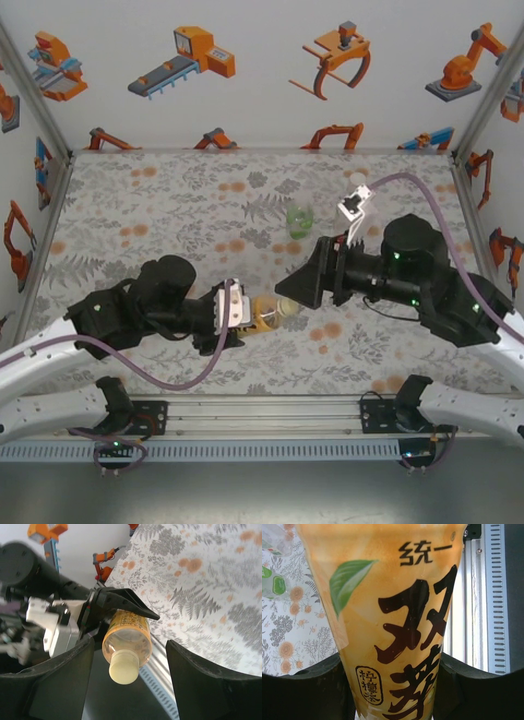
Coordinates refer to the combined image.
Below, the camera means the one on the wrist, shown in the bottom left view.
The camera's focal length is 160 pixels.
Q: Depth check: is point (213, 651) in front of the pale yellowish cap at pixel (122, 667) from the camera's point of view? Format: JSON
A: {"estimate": false}
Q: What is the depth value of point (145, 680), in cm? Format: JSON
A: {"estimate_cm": 53.3}
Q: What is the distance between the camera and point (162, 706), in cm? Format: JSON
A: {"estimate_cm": 47.8}
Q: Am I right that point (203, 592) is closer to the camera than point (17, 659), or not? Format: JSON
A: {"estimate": true}
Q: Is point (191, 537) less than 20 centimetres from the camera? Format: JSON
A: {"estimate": false}
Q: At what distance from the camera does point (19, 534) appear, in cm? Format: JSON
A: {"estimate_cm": 56.8}
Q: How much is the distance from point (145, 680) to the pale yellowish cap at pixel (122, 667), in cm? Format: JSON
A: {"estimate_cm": 41.1}
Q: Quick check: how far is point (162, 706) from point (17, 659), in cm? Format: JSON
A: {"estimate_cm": 126.2}
